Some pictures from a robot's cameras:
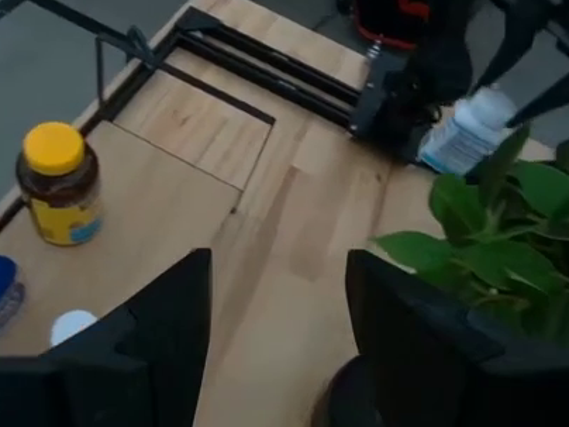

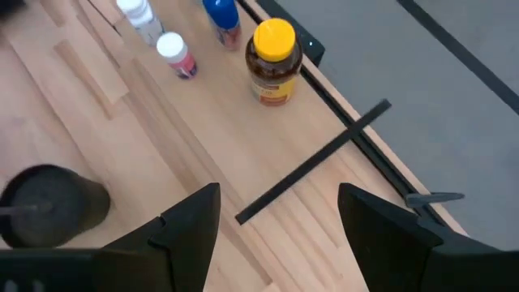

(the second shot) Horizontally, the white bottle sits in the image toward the left.
